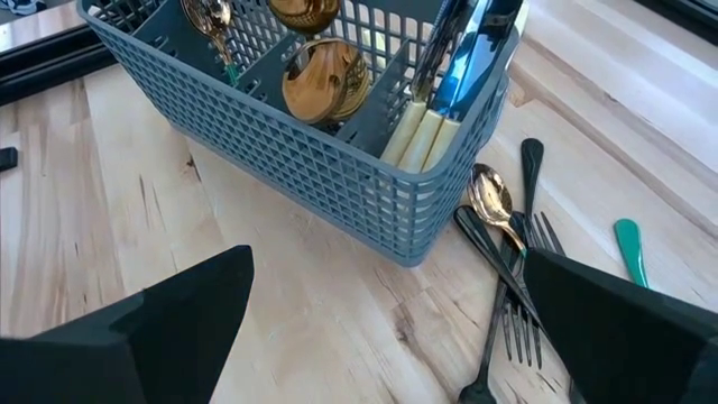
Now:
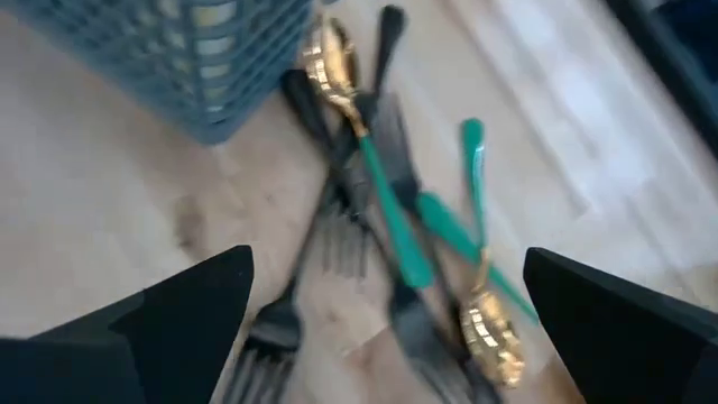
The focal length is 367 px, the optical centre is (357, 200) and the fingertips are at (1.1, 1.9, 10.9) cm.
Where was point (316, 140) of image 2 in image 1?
[486, 256]
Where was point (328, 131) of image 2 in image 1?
[493, 247]
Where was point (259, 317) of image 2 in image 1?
[461, 396]
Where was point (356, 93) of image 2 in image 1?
[511, 216]
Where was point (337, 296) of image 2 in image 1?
[521, 382]
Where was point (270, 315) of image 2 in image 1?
[471, 396]
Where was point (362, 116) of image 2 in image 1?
[518, 233]
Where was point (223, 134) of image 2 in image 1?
[419, 258]
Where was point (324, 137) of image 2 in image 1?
[491, 252]
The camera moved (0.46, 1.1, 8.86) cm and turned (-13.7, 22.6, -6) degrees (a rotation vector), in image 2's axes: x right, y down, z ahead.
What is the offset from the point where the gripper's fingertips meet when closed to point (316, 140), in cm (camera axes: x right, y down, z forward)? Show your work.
Same point in image 1: (486, 256)
Lens distortion: small
With the camera's turn undone = (486, 256) rotated by (13.7, -22.6, 6) degrees = (334, 171)
Disparity in y = 171 - 140 = 31 px
Pixels from centre = 171 - 200 = -29 px
Depth = (focal length * move down - pixels from centre * move ahead) / disparity = (367 * 1.1 - (-29) * 8.86) / 31 = (403.7 - (-256.94)) / 31 = 660.64 / 31 = 21.3 cm
Right of the camera = (x - centre x) * depth / focal length = (316 - 357) * 21.3 / 367 = -2.4 cm
Down from the camera = (y - centre y) * depth / focal length = (140 - 200) * 21.3 / 367 = -3.5 cm
From the fingertips = (right, down, depth) - fingertips = (-2.4, -3.5, 21.3) - (1.1, 1.9, 10.9) = (-3.5, -5.4, 10.4) cm
Between the fingers? no
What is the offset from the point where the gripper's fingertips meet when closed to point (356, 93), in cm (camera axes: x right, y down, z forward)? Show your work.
Same point in image 1: (511, 216)
Lens distortion: small
With the camera's turn undone = (511, 216) rotated by (13.7, -22.6, 6) degrees = (361, 136)
Disparity in y = 136 - 93 = 43 px
Pixels from centre = 136 - 200 = -64 px
Depth = (focal length * move down - pixels from centre * move ahead) / disparity = (367 * 1.1 - (-64) * 8.86) / 43 = (403.7 - (-567.04)) / 43 = 970.74 / 43 = 22.6 cm
Right of the camera = (x - centre x) * depth / focal length = (356 - 357) * 22.6 / 367 = -0.1 cm
Down from the camera = (y - centre y) * depth / focal length = (93 - 200) * 22.6 / 367 = -6.6 cm
From the fingertips = (right, down, depth) - fingertips = (-0.1, -6.6, 22.6) - (1.1, 1.9, 10.9) = (-1.2, -8.5, 11.7) cm
Between the fingers? no
